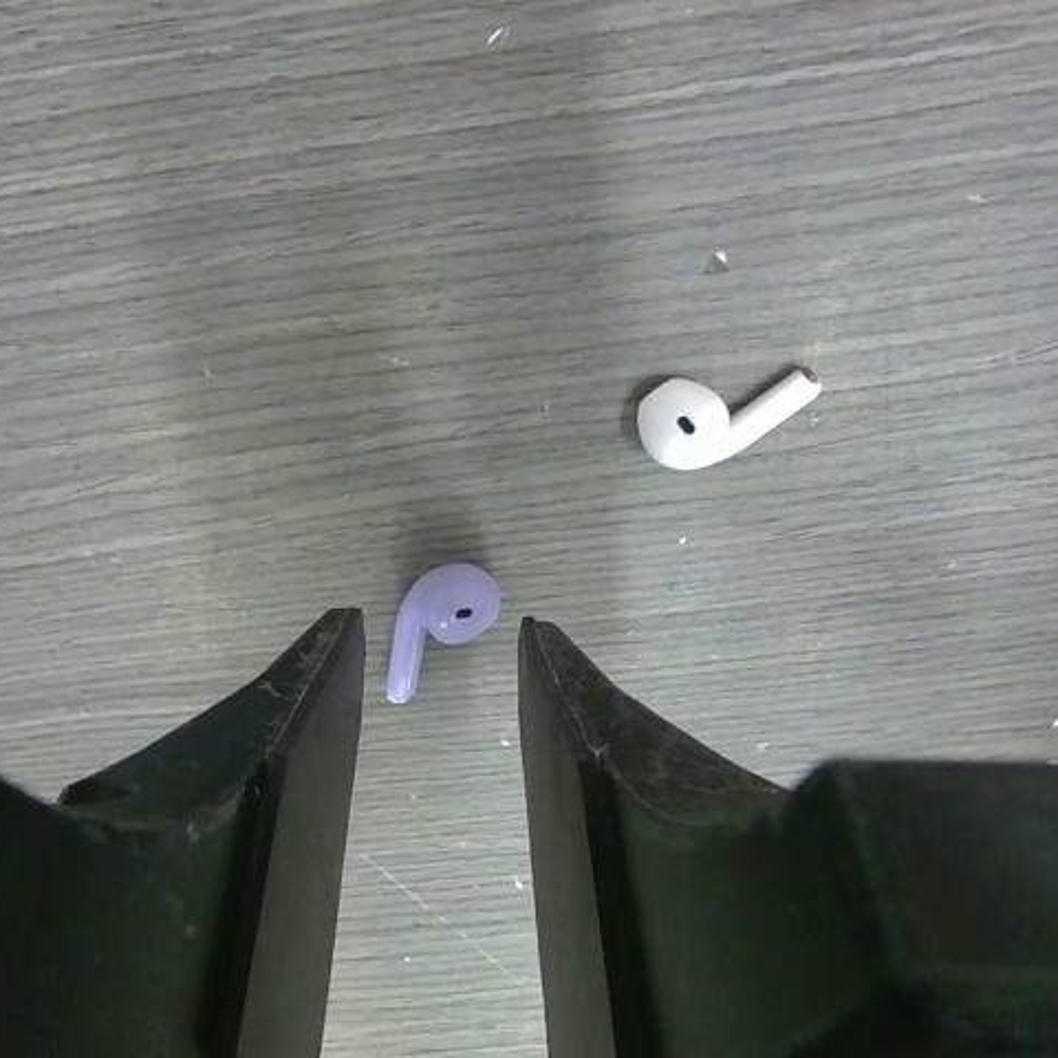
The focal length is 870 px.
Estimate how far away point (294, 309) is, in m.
0.157
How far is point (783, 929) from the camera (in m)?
0.042
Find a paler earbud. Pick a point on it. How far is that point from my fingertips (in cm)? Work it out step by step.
Where the fingertips would meet: at (434, 630), depth ≈ 14.9 cm
Paler earbud: at (691, 430), depth ≈ 15.0 cm
Ahead = object depth − fingertip depth = 15.0 − 14.9 = 0.1 cm
Right of the fingertips ≈ 4.5 cm
Down from the fingertips ≈ -3.5 cm
Total distance = √(ahead² + right² + down²) = √(0.1² + 4.5² + (-3.5)²) = 5.7 cm
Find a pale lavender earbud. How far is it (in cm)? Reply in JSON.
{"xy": [455, 600], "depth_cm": 16.2}
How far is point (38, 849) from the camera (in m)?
0.039
